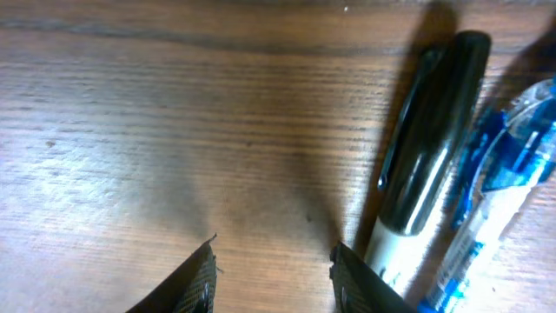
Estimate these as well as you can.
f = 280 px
Am I supposed to move up or down in my camera frame to point at the pen located at [519, 152]? Answer in JSON. -> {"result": "up"}
Side offset from my fingertips to the pen located at [519, 152] (inches)? Answer in JSON. Use signs: + is right. -> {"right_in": 2.4}
